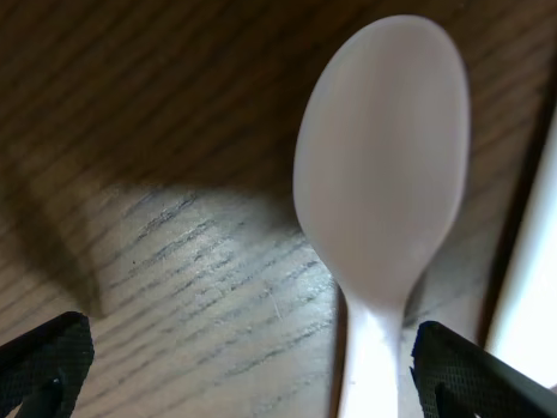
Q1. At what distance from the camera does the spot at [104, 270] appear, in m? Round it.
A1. 0.09m

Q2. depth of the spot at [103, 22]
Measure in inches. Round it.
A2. 3in

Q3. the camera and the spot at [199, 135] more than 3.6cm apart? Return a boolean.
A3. True

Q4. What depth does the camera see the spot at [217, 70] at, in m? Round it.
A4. 0.07m

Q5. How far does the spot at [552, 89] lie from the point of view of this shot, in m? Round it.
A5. 0.08m

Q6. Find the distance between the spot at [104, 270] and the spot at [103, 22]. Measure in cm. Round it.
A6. 6cm

